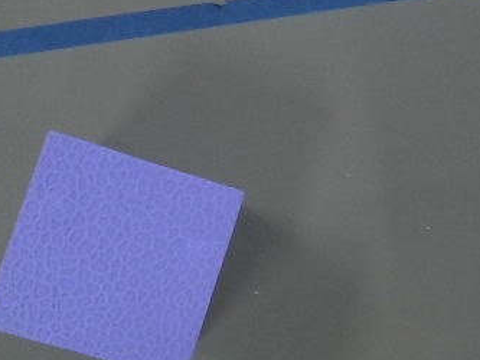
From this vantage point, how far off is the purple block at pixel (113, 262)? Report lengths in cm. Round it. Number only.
20
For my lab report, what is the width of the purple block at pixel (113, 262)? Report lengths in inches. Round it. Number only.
2
